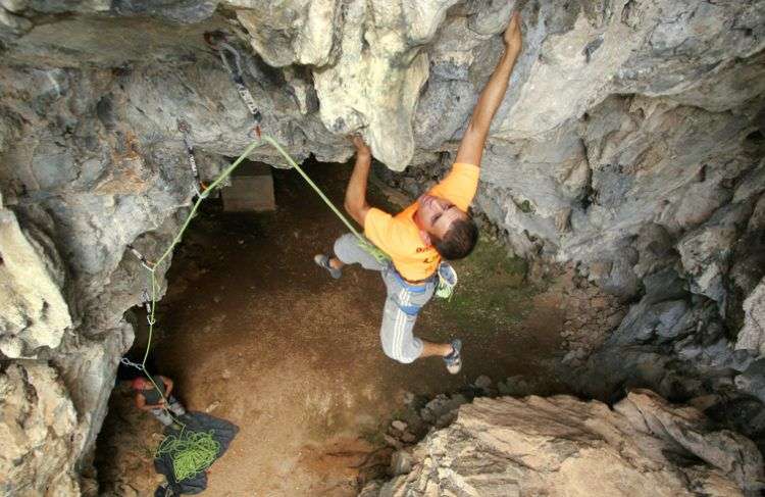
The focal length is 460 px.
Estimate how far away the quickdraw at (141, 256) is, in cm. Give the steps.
Edges: (127, 247), (154, 270)
Actual span ≈ 35.2 cm
Apparent span = √((154 − 127)² + (270 − 247)²) = 35 px
Depth = focal length × actual span / apparent span = 460 × 35.2 / 35 = 462.6 cm
